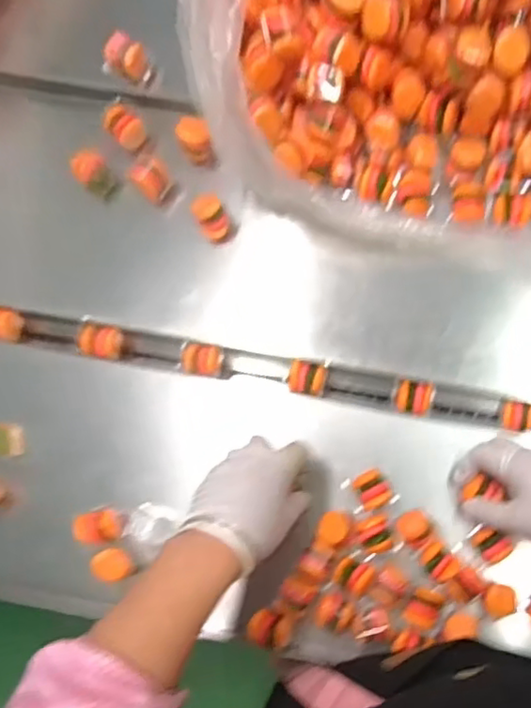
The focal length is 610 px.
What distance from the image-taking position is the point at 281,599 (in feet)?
1.674

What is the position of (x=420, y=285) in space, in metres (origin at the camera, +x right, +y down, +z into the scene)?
(0.147, -0.058, 0.589)

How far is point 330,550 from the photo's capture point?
50.9 centimetres

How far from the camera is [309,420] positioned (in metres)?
0.687

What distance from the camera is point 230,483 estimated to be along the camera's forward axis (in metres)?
0.484

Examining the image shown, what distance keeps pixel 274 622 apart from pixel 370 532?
0.114 m

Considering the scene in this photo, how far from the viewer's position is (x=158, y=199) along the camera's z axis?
0.680 meters

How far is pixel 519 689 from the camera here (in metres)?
0.389

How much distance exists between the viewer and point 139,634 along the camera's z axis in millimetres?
395

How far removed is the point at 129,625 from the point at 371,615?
0.200m

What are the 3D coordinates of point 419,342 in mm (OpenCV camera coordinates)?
(147, -7, 586)

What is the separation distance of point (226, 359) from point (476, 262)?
260 mm

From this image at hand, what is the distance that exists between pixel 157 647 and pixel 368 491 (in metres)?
0.221

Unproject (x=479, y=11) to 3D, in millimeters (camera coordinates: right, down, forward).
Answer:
(186, -277, 570)

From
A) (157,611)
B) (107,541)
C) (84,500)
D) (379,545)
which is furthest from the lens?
(84,500)

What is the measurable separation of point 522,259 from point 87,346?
41.8 cm

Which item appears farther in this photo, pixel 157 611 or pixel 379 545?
pixel 379 545

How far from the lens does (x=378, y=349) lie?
60.4cm

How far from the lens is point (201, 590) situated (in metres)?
0.437

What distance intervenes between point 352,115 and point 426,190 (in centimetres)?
9.3

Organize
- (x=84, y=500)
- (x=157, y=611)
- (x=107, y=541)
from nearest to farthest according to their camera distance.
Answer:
(x=157, y=611)
(x=107, y=541)
(x=84, y=500)

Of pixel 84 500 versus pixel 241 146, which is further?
pixel 84 500
